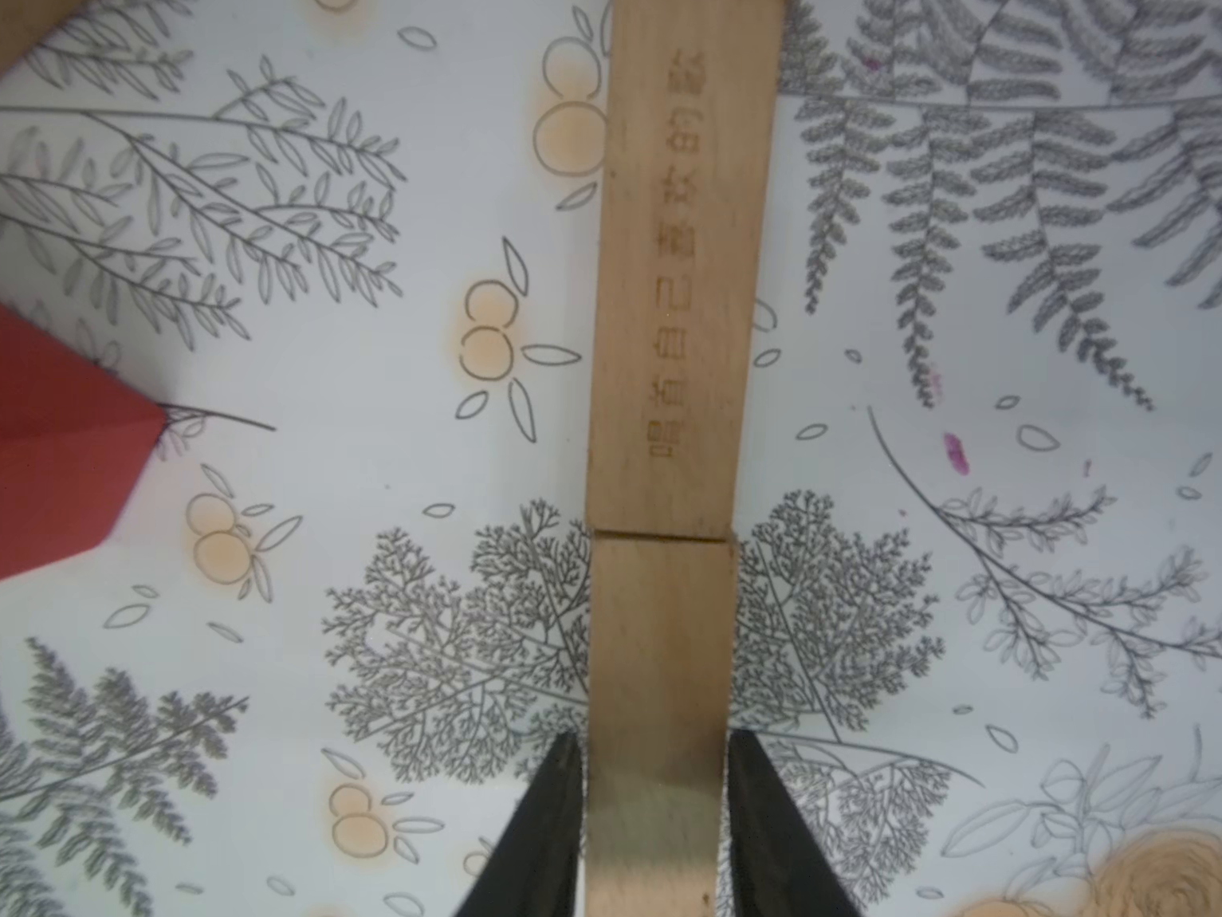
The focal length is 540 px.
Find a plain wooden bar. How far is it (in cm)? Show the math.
Pixel: (664, 585)
Endpoints: (589, 732), (725, 735)
Apparent size = √((725 − 589)² + (735 − 732)²) = 136 px
Actual size ≈ 2.3 cm
Depth = focal length × actual size / apparent size = 540 × 2.3 / 136 = 9.1 cm
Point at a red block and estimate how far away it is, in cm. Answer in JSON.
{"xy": [15, 439], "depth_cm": 7.3}
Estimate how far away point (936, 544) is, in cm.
10.6
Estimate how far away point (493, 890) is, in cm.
6.3
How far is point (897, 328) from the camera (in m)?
0.099
